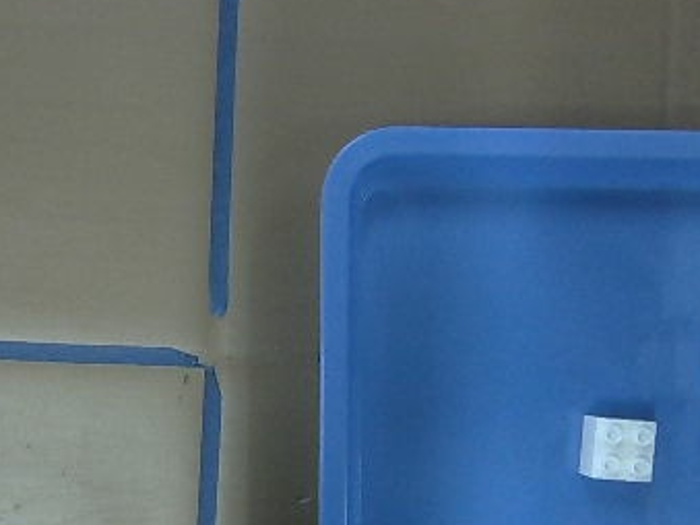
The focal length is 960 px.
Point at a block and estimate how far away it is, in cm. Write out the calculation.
Location: (618, 447)
Edges: (581, 446), (652, 452)
Size in pixels = √((652 − 581)² + (452 − 446)²) = 71 px
True size ≈ 3.7 cm
Depth = focal length × true size ÷ size in pixels = 960 × 3.7 ÷ 71 = 50.0 cm
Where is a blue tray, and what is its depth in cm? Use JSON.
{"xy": [527, 282], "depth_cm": 51.6}
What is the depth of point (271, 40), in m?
0.508
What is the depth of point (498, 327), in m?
0.516
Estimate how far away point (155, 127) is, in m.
0.508
